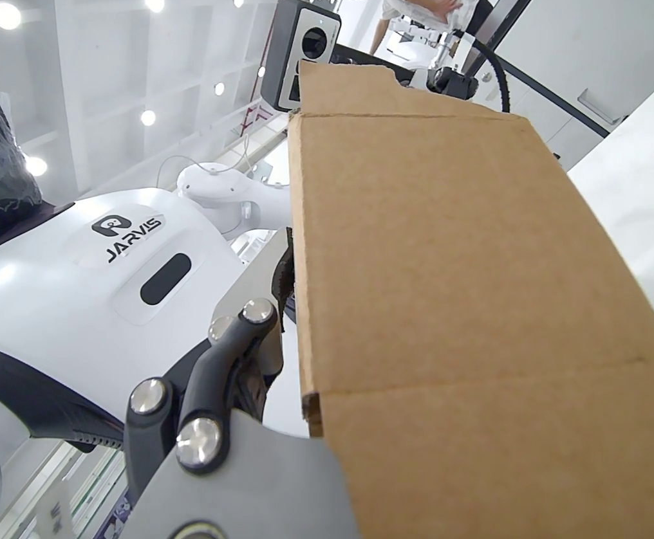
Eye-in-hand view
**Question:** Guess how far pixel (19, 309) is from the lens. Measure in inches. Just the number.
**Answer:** 10.2

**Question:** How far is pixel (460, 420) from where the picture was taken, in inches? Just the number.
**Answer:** 2.3

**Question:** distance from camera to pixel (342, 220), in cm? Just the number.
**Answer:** 8.0

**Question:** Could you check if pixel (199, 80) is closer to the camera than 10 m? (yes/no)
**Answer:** Yes.

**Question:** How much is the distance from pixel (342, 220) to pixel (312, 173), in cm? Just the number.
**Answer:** 1.8

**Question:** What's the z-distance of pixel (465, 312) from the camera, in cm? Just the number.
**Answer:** 6.9

